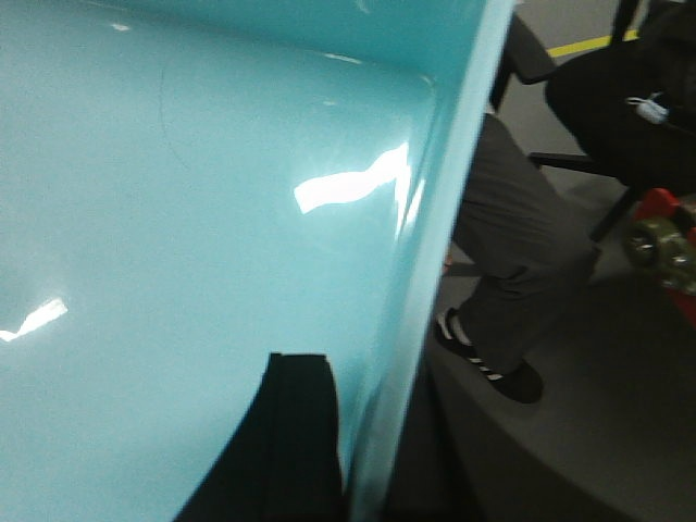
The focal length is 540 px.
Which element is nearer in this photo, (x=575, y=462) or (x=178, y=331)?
(x=178, y=331)

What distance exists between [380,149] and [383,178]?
1.1cm

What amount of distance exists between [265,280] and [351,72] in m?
0.08

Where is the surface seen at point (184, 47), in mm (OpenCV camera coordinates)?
(-59, -70, 195)

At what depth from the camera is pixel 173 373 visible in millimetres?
175

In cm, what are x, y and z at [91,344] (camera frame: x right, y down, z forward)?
(-8.1, 3.2, 17.2)

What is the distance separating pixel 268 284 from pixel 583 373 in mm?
1278

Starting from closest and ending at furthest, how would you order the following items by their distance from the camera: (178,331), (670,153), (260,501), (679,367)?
(260,501) → (178,331) → (670,153) → (679,367)

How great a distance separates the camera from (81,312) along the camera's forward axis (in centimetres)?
17.4

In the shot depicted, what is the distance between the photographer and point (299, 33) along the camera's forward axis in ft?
0.63

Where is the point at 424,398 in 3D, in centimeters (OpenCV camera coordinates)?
(1.3, 2.6, 9.1)

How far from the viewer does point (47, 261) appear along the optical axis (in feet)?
0.58

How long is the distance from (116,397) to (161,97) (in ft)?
0.34

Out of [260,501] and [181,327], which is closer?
[260,501]

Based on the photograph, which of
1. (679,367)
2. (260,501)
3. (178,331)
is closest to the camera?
(260,501)

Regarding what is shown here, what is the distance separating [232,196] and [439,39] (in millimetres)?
86

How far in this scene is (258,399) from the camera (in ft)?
0.30

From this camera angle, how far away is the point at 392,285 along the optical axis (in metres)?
0.16

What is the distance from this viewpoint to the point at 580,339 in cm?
133.7

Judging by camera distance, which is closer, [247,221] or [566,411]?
[247,221]

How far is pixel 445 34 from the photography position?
0.537 feet

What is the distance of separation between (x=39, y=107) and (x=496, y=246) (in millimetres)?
839

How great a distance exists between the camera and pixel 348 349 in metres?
0.17
